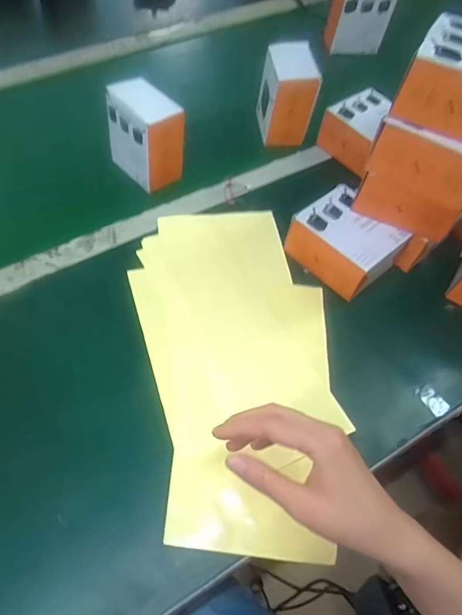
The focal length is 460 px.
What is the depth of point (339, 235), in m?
0.548
